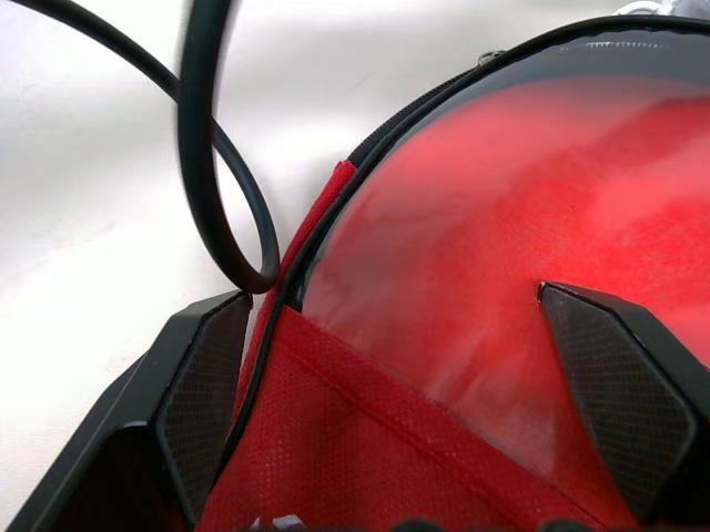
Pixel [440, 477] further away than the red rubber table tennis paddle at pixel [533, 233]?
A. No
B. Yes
A. No

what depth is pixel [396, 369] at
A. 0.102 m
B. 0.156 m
A. 0.102 m

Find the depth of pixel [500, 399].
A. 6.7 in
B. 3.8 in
B. 3.8 in

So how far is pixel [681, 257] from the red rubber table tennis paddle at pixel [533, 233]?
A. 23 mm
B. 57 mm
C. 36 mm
C. 36 mm

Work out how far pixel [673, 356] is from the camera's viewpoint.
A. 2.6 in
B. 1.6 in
A. 2.6 in

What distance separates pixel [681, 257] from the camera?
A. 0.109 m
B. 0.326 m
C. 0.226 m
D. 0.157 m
A. 0.109 m

